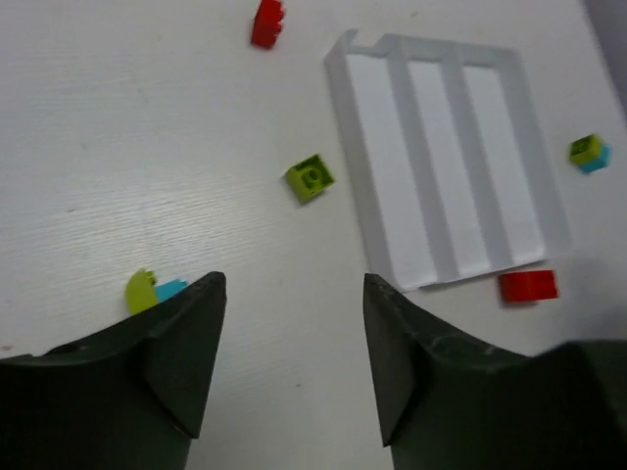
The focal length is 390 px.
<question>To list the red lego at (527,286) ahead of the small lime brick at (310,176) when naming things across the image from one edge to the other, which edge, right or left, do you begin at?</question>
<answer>right</answer>
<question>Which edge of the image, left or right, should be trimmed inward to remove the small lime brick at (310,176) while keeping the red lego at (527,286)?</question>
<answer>left</answer>
